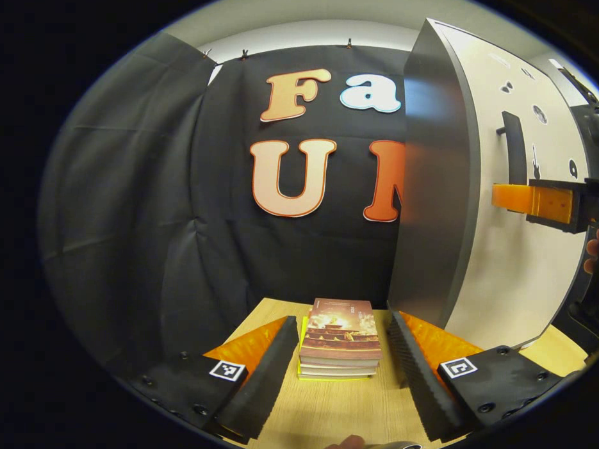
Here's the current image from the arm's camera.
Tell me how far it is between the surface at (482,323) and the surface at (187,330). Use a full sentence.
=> Measured point to point, the surface at (482,323) and the surface at (187,330) are 0.976 metres apart.
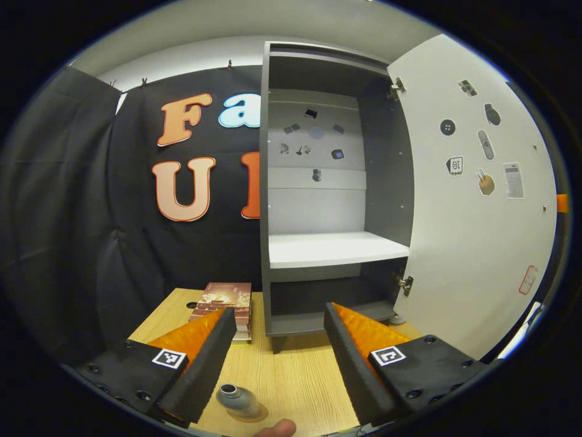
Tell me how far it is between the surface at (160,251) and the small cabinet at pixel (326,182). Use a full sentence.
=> Measured point to point, the surface at (160,251) and the small cabinet at pixel (326,182) are 0.830 metres apart.
